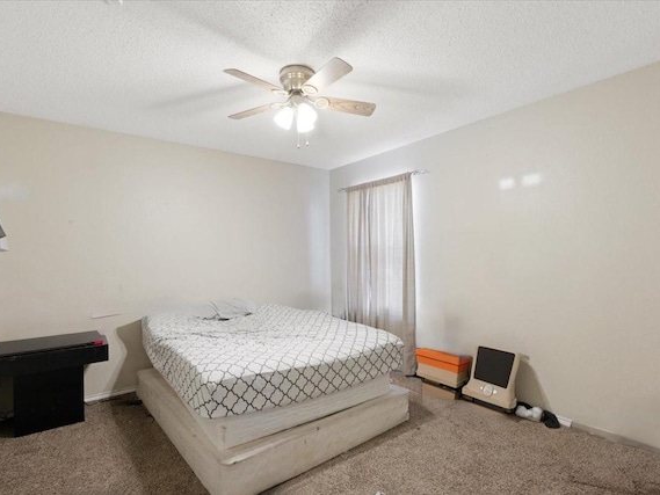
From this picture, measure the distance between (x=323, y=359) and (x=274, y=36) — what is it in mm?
1829

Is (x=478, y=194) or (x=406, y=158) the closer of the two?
(x=478, y=194)

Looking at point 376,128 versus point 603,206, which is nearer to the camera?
point 603,206

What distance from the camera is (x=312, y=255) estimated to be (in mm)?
4546

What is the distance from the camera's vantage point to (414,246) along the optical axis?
3544 millimetres

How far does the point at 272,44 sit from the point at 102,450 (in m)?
2.68

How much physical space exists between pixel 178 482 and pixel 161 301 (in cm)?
188

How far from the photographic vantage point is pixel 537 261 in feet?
8.69

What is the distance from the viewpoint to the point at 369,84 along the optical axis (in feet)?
7.69

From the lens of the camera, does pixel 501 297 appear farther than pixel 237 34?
Yes

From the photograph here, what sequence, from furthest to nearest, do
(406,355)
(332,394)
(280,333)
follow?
(406,355) > (280,333) > (332,394)

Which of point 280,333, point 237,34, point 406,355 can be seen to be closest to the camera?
point 237,34

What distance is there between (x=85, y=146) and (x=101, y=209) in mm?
560

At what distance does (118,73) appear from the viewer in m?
2.16

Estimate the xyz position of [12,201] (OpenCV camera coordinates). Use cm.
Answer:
(-252, -37, 272)

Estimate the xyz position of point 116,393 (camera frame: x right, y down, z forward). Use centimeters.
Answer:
(-193, 132, 310)

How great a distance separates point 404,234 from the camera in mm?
3567

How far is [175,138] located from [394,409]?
10.3 ft

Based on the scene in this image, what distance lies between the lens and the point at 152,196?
337cm

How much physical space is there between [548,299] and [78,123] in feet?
13.5

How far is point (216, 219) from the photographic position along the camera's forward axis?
377 cm

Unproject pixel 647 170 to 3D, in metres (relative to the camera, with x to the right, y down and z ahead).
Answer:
(1.96, -0.47, 2.13)

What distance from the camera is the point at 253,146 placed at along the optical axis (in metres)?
3.70
